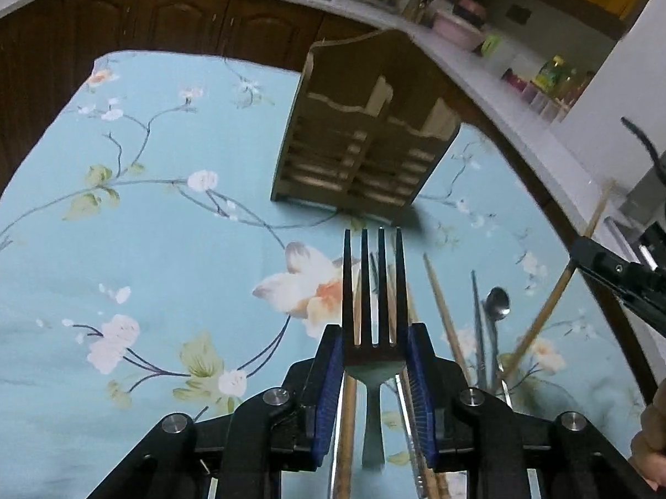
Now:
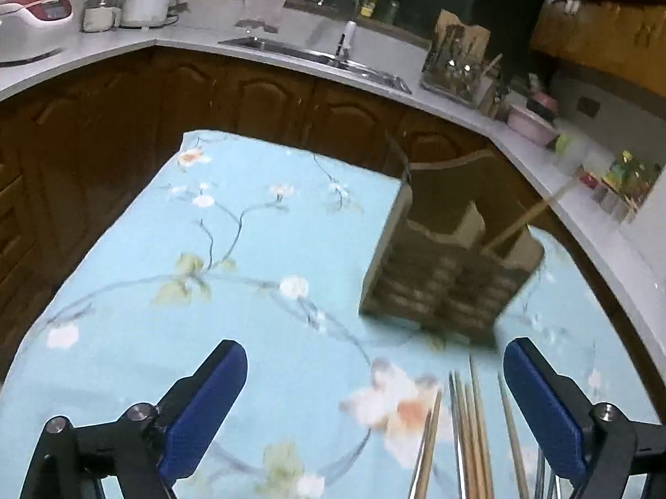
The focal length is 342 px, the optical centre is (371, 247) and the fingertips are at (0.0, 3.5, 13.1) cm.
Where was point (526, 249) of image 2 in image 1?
[441, 119]
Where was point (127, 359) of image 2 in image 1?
[42, 282]
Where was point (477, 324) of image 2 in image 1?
[397, 202]
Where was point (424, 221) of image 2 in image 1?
[328, 93]
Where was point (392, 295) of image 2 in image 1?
[302, 176]
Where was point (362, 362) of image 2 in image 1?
[276, 247]
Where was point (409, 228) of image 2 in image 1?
[311, 99]
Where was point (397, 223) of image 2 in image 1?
[299, 97]
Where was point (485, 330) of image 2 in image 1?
[405, 208]
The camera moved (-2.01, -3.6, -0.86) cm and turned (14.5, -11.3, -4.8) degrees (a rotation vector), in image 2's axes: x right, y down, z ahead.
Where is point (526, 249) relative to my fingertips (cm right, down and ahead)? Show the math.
Match in image 1: (441, 119)
Lens distortion: too large to triangulate
Depth by eye: about 31.5 cm
Right of the camera: about 15.4 cm
Down from the camera: about 0.2 cm
From the fingertips = (right, down, depth) - fingertips = (15.4, 0.2, 31.5) - (0.0, 3.5, 13.1) = (15.4, -3.3, 18.4) cm
Between the fingers? no
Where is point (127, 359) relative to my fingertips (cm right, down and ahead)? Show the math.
Match in image 1: (42, 282)
Lens distortion: too large to triangulate
Depth by eye: about 20.9 cm
Right of the camera: about -19.3 cm
Down from the camera: about 8.9 cm
From the fingertips = (right, down, depth) - fingertips = (-19.3, 8.9, 20.9) - (0.0, 3.5, 13.1) = (-19.3, 5.4, 7.8) cm
Between the fingers? no
